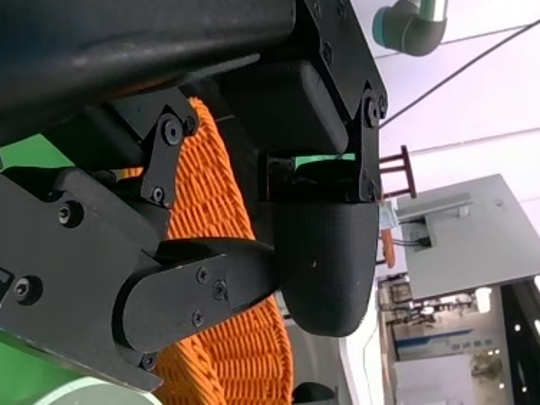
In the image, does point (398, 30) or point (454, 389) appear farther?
point (454, 389)

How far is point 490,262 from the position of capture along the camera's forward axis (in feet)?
4.572

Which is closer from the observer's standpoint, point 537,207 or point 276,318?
point 276,318

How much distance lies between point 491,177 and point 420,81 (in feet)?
1.600

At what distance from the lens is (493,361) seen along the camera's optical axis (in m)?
5.363

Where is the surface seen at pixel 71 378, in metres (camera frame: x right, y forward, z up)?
(-0.125, 0.365, -0.111)

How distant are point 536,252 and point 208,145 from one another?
3.850ft

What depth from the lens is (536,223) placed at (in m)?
2.364

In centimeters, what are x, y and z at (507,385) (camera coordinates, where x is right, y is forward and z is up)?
(233.5, 537.7, -180.0)

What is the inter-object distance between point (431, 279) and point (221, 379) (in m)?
0.991

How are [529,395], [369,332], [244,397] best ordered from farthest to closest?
[529,395], [369,332], [244,397]

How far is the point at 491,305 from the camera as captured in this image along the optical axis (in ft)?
17.241

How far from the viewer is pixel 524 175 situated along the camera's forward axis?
2135 mm

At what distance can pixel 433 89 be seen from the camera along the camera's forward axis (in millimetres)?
1948

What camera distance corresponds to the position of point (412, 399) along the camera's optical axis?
5.520 meters

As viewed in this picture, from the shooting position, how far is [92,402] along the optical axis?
0.255m

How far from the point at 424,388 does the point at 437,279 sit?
4522 millimetres

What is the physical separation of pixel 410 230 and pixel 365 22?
76.9 centimetres

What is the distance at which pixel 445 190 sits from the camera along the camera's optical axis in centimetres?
166.4

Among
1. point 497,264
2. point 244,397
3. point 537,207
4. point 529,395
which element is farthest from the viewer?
point 529,395

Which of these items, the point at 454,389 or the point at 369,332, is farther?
the point at 454,389

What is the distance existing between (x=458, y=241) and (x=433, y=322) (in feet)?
13.679

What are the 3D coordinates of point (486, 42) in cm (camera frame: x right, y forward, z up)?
(77.0, 193.0, 57.0)
